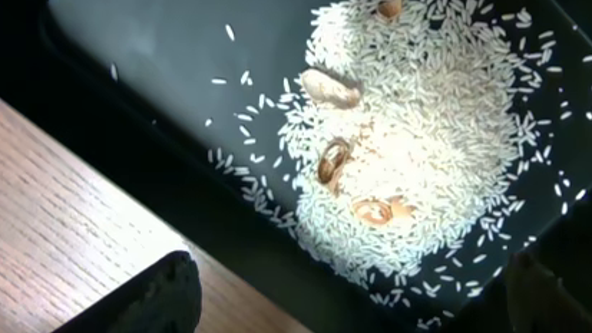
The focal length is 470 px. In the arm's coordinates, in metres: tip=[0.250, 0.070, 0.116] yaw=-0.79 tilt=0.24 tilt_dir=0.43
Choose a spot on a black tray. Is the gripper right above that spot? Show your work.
Black tray: pixel (10, 45)
Where the gripper would land: (326, 123)
Offset right in the picture ≈ -0.130 m
Offset up in the picture ≈ 0.036 m
Picture right, in the arm's axes = (cos(yaw), sin(yaw)) = (cos(-0.79), sin(-0.79)) = (0.704, -0.710)
Picture up, in the arm's axes = (-sin(yaw), cos(yaw)) = (0.710, 0.704)
Move = offset right × picture right + offset up × picture up = -0.130 × (0.704, -0.710) + 0.036 × (0.710, 0.704) = (-0.066, 0.118) m
Target = tip + move = (0.250, 0.070) + (-0.066, 0.118) = (0.184, 0.188) m
Length of the move = √((-0.066)² + 0.118²) = 0.135 m
Lined up (within 0.02 m)? 0.135 ≥ 0.02, so no
